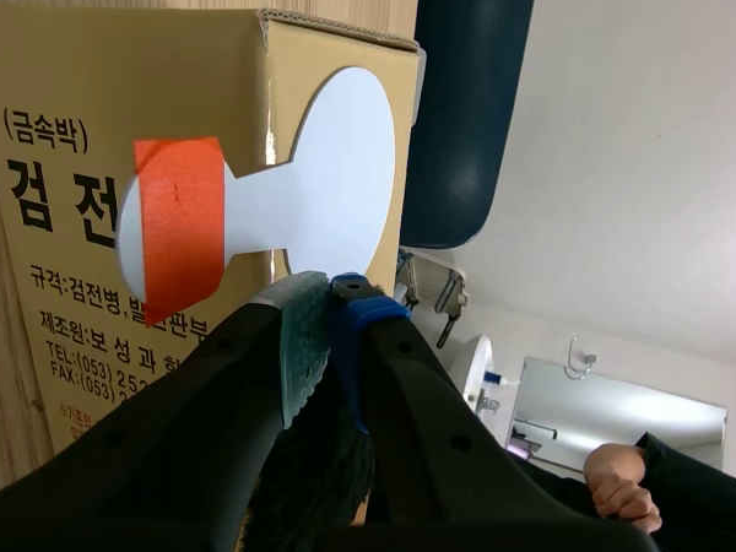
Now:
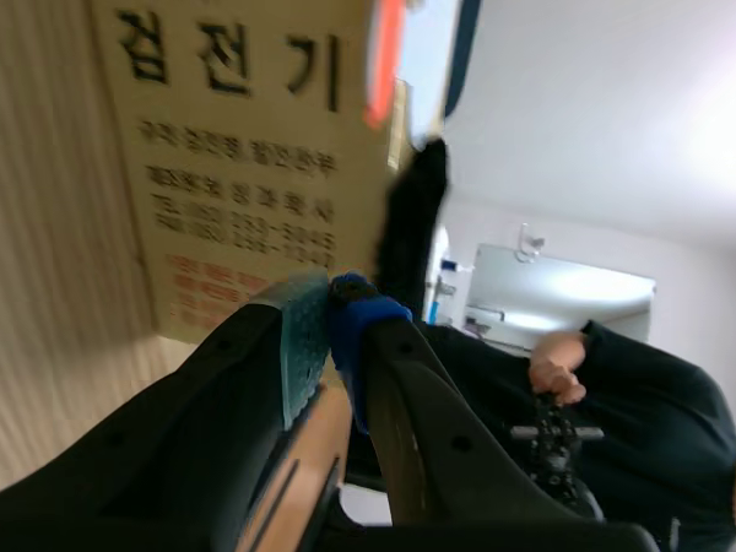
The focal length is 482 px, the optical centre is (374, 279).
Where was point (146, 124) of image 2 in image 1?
[37, 269]
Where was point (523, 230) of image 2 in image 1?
[572, 344]
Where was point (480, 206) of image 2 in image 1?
[527, 318]
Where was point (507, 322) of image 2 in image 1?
[560, 440]
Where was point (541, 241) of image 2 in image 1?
[593, 357]
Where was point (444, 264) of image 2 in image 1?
[487, 376]
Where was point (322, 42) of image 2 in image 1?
hidden
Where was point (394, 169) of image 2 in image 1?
hidden
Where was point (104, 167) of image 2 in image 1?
out of view
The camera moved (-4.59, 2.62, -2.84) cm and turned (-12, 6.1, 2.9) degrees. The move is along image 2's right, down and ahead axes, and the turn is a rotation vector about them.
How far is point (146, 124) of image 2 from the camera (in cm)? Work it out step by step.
Same point in image 1: (37, 269)
Lens distortion: small
Without the rotation = (37, 269) rotated by (12, -6.1, -2.9) degrees = (-58, 181)
Parallax in x = -58 − 146 = -204 px
Pixels from centre = -58 − 374 = -432 px
Depth = (focal length × move right − pixels from centre × move ahead) / parallax = (482 × (-4.59) − (-432) × (-2.84)) / (-204) = (-2212.38 − 1226.88) / (-204) = -3439.26 / (-204) = 16.9 cm
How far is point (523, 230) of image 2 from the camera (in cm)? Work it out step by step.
Same point in image 1: (572, 344)
Lens distortion: small
Without the rotation = (572, 344) rotated by (12, -6.1, -2.9) degrees = (514, 234)
Parallax in x = 514 − 523 = -9 px, too small to triangulate
Depth ≈ 260.2 cm
